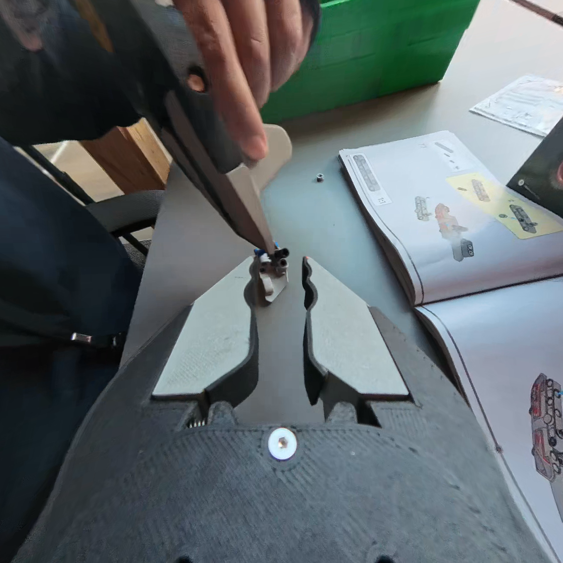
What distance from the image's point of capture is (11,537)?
0.170 m

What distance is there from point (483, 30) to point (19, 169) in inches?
26.18

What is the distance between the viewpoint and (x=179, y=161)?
163 millimetres

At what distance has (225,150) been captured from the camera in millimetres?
118

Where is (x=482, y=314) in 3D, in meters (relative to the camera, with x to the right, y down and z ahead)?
(0.133, 0.022, 0.156)

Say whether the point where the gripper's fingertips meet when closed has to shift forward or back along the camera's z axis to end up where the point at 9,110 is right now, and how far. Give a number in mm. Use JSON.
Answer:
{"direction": "forward", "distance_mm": 73}

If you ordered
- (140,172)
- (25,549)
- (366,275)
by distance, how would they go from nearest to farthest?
(25,549)
(366,275)
(140,172)

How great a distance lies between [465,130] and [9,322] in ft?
1.534

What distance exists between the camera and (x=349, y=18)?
0.243 m

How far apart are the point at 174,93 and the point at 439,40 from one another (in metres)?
0.353

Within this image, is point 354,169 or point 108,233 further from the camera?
point 108,233

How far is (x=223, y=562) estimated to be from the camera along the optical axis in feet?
0.119

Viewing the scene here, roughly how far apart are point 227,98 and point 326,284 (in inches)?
4.18

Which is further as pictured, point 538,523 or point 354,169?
point 354,169

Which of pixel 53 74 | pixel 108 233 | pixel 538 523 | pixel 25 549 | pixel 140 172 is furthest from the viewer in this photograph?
pixel 140 172

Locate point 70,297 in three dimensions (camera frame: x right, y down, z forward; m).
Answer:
(-0.197, 0.015, 0.220)

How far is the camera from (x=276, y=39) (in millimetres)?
126

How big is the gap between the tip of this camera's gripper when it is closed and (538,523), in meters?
0.188

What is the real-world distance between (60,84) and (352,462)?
1.210 feet

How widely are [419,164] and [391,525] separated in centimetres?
29.4

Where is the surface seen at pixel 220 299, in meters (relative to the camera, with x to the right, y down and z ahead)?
(-0.025, 0.007, 0.098)

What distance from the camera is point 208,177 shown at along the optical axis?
13.7 centimetres

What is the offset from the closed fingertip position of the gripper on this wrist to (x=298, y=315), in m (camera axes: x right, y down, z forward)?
(0.014, 0.041, 0.037)

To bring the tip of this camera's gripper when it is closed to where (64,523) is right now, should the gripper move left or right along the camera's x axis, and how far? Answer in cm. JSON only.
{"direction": "left", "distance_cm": 3.8}

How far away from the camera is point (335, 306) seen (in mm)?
94

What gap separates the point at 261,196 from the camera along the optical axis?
0.264 metres

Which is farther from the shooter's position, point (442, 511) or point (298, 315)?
point (298, 315)
